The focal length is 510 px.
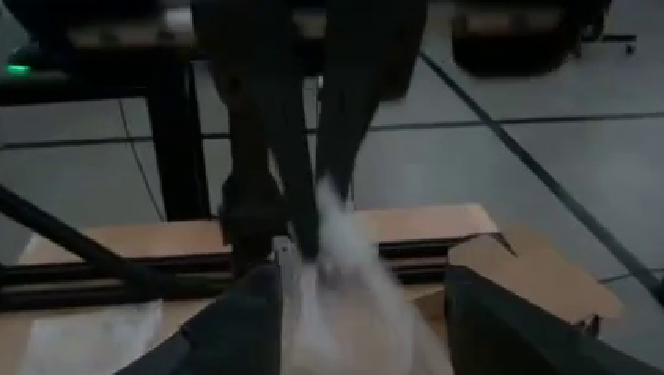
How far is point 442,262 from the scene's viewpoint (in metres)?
0.73

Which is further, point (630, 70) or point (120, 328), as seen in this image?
point (630, 70)

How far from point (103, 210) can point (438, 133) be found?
1671 millimetres

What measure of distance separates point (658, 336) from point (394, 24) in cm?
177.1

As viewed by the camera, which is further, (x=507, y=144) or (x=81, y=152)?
(x=507, y=144)

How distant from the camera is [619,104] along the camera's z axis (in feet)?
10.03

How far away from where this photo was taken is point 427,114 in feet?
9.50

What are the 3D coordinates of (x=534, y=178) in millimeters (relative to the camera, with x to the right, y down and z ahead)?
(901, -38, 2331)

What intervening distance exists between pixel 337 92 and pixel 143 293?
589 mm

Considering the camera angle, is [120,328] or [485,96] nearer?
[120,328]

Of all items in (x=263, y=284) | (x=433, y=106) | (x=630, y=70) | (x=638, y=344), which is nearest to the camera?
(x=263, y=284)

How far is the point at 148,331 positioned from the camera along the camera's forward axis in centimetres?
62.1

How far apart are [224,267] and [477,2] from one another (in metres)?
0.60

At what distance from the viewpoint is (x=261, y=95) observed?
15.7cm

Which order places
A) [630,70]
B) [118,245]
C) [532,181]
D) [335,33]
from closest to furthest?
[335,33] → [118,245] → [532,181] → [630,70]

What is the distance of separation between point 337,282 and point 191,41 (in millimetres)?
97

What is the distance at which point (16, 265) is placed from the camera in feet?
2.29

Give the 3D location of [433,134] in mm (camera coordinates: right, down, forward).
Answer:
(521, -273, 2685)

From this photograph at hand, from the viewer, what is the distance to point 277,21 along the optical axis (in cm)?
15.6

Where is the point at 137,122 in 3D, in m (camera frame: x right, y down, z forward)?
(-1.061, -0.356, 2.737)

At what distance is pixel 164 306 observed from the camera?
0.66m

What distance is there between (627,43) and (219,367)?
4713 mm

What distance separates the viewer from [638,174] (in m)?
2.39
